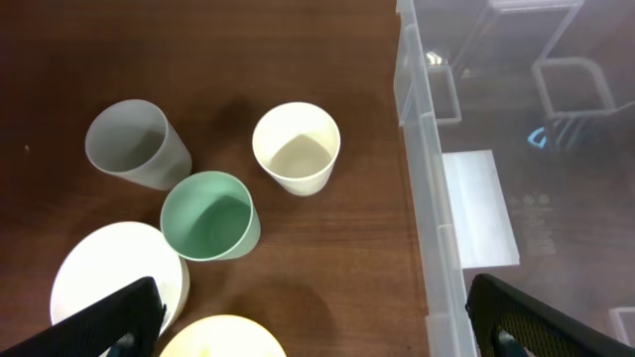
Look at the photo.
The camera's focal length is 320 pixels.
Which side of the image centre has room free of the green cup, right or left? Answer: right
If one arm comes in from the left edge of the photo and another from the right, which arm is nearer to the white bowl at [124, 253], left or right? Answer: left
